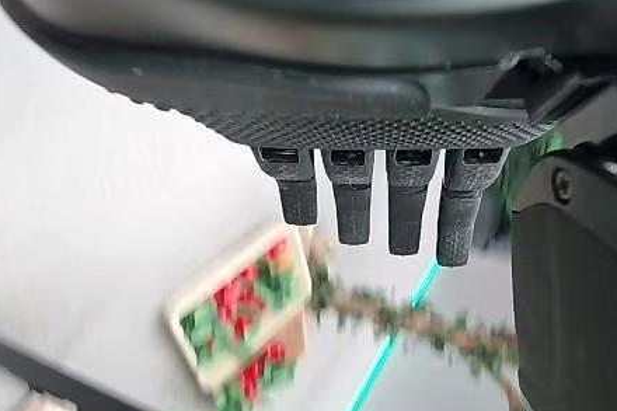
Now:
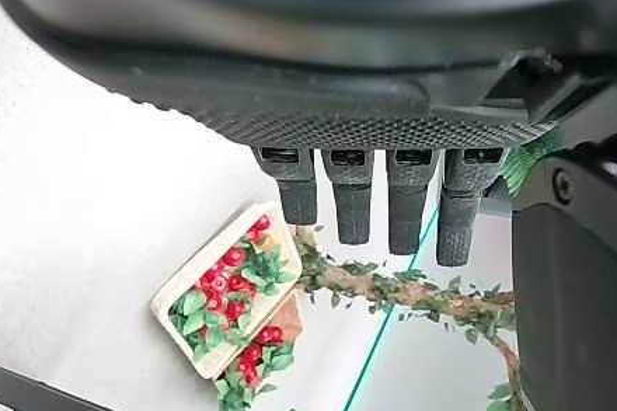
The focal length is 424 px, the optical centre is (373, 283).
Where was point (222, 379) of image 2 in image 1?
[222, 389]
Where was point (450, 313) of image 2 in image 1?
[455, 343]
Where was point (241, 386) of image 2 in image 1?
[240, 398]
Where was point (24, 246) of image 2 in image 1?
[52, 237]
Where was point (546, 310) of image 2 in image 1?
on the gripper
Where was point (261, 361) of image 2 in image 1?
[261, 374]
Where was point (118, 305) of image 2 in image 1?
[131, 304]
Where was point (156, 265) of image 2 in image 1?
[172, 269]
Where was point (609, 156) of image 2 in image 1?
on the gripper
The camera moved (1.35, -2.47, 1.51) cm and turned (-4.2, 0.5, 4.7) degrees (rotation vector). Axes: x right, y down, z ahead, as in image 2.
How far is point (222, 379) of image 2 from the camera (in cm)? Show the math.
Match in image 1: (222, 389)
Lens distortion: small
Without the rotation = (222, 389) rotated by (4.2, -0.5, -4.7) degrees = (228, 369)
Shift in y = 369 - 379 = -10 px
Pixels from centre = 369 - 283 = 86 px
Depth = (focal length × move down - pixels from centre × move ahead) / shift = (424 × (-2.47) - 86 × 1.51) / (-10) = (-1047.28 - 129.86) / (-10) = -1177.14 / (-10) = 117.7 cm
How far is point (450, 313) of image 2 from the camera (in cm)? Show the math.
Match in image 1: (455, 343)
Lens distortion: small
Without the rotation = (455, 343) rotated by (4.2, -0.5, -4.7) degrees = (454, 305)
Shift in y = 305 - 313 = -8 px, too small to triangulate
Depth ≈ 131.5 cm
